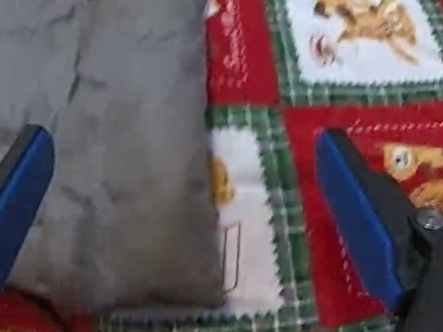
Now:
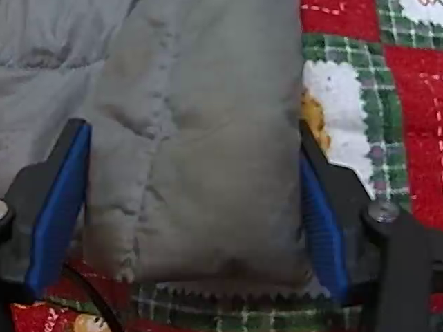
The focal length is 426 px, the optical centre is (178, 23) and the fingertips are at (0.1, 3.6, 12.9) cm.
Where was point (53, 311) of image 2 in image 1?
out of view
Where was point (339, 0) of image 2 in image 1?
[242, 72]
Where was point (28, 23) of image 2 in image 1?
out of view
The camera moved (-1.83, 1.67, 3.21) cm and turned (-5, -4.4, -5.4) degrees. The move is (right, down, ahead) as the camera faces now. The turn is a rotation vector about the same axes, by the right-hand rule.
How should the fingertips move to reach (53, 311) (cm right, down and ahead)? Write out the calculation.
In image 1: out of view, so can't triangulate
Depth by eye ~ 13.8 cm
Right of the camera ~ -5.1 cm
Down from the camera ~ 11.7 cm
Offset = (right, down, depth) - fingertips = (-5.1, 11.7, 13.8) - (0.1, 3.6, 12.9) = (-5.2, 8.1, 0.9) cm
Would closing now pinch that exact spot? no
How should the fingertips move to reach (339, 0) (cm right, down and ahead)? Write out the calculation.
In image 1: (242, 72)
Lens distortion: too large to triangulate
Depth by eye ~ 14.8 cm
Right of the camera ~ 5.9 cm
Down from the camera ~ -0.9 cm
Offset = (right, down, depth) - fingertips = (5.9, -0.9, 14.8) - (0.1, 3.6, 12.9) = (5.8, -4.5, 1.9) cm
Would closing now pinch that exact spot? no
